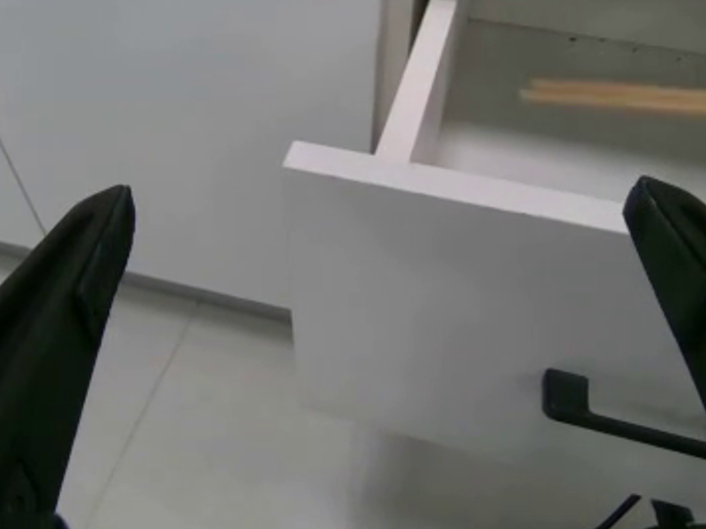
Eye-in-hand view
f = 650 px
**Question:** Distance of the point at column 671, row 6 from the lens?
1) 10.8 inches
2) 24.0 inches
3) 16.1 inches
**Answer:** 2)

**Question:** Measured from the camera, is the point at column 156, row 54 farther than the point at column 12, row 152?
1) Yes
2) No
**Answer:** 2)

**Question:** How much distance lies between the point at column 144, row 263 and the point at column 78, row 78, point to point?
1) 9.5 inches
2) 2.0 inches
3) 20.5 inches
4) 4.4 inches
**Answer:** 1)

